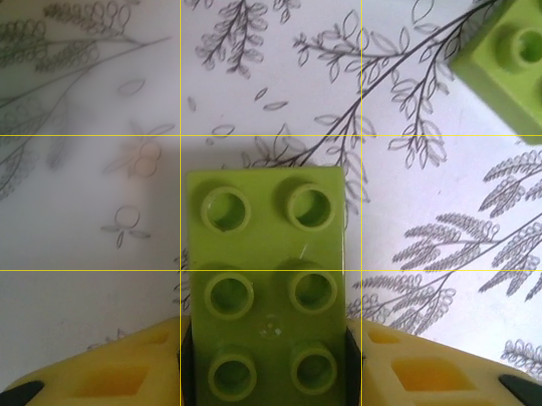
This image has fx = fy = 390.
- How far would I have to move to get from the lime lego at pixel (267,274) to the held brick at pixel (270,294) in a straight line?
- The distance is about 0.4cm.
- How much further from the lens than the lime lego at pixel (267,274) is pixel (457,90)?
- The gap is 2.1cm.
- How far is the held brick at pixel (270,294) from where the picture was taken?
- 7.9cm.
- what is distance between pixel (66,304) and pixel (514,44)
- Straight line: 11.9cm.
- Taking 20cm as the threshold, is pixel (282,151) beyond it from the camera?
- No
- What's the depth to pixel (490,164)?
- It's roughly 10.3cm from the lens.
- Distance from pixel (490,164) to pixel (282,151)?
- About 5.5cm, straight-line.
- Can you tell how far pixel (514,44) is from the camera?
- Looks like 8.7cm.
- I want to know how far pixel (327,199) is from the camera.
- Looks like 7.7cm.
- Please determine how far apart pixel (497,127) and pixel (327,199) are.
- Just about 5.7cm.
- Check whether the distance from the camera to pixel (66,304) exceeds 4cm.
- Yes
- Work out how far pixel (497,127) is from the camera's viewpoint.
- 10.2cm or so.
